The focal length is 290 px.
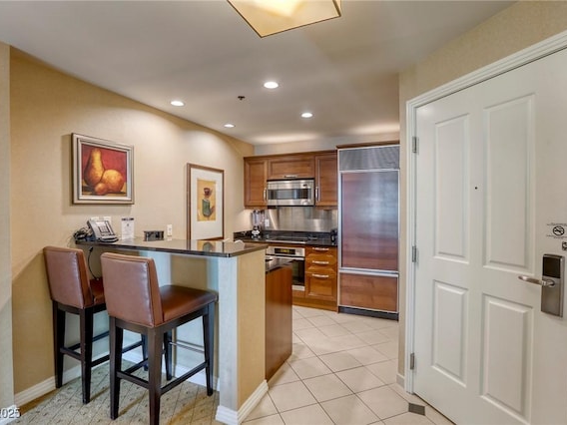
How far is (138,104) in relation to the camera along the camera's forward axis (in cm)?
291

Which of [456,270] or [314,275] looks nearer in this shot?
[456,270]

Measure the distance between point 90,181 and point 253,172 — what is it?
102 inches

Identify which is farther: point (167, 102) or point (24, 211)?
point (167, 102)

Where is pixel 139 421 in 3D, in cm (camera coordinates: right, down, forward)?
(-92, 134, 187)

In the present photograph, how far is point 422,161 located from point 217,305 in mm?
1801

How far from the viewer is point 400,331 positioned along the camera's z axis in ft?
7.41

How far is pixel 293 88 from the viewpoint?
260cm

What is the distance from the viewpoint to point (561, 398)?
1350 mm

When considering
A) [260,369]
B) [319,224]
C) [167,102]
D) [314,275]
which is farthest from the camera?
[319,224]

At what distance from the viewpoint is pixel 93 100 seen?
2.51 meters

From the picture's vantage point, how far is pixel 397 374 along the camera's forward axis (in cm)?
231

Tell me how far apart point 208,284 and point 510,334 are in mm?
1876

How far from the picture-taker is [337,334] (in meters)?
3.22

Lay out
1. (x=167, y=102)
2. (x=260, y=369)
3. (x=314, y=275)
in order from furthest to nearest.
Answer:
(x=314, y=275) → (x=167, y=102) → (x=260, y=369)

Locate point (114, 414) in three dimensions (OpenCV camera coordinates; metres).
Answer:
(-1.08, 1.30, 1.87)

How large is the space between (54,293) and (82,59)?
1.70 metres

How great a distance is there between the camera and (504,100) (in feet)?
5.14

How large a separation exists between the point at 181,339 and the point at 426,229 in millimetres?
2072

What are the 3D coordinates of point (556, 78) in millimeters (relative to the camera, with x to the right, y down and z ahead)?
(1263, -621, 1349)

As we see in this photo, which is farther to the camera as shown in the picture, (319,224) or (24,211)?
(319,224)

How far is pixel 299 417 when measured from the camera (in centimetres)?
190

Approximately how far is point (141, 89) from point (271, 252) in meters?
2.63
